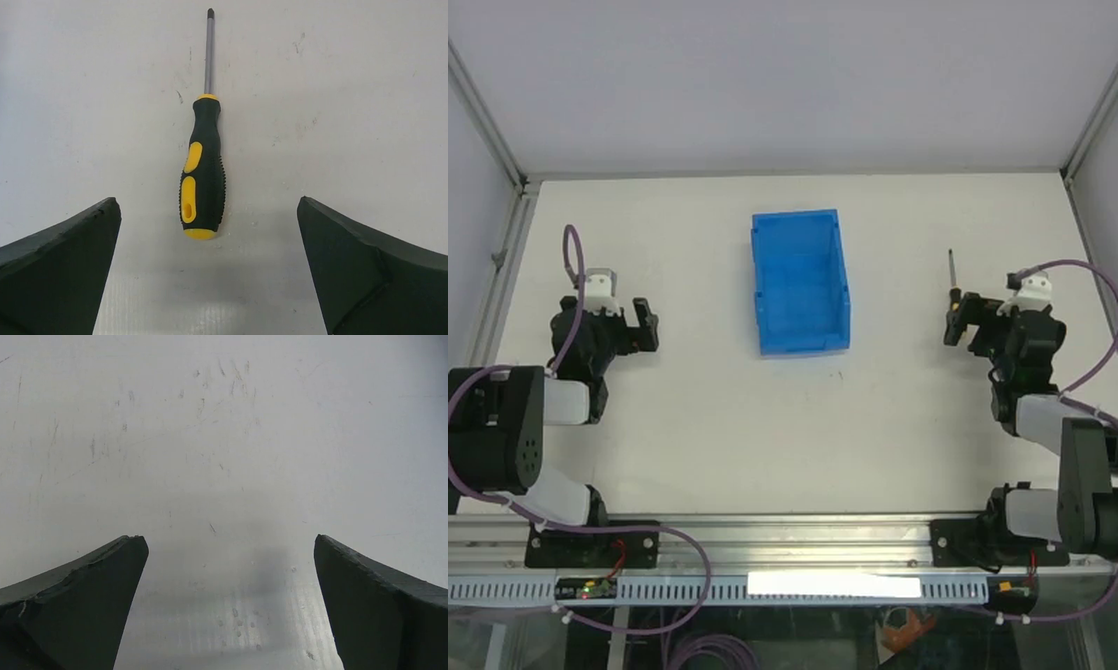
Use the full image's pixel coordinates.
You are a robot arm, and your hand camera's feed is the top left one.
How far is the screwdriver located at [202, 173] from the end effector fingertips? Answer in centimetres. 4.2
